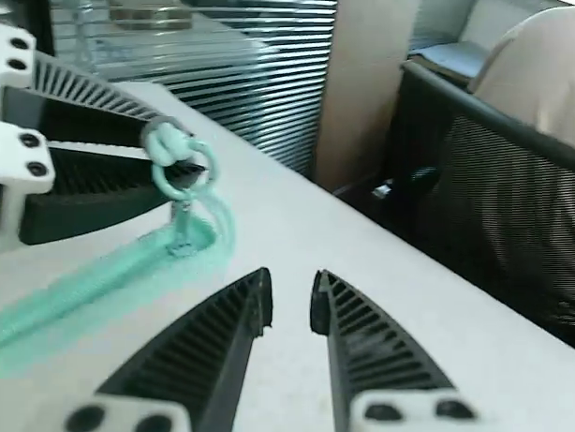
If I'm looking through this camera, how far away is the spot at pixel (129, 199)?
Approximately 15.8 cm.
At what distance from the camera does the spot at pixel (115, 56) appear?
Approximately 73.3 cm.
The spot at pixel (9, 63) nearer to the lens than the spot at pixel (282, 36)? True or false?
True.
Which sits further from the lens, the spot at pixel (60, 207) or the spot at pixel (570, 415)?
The spot at pixel (570, 415).
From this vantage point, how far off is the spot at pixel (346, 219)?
Approximately 59.0 cm.
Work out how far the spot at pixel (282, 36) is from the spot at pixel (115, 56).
Approximately 43.0 cm.
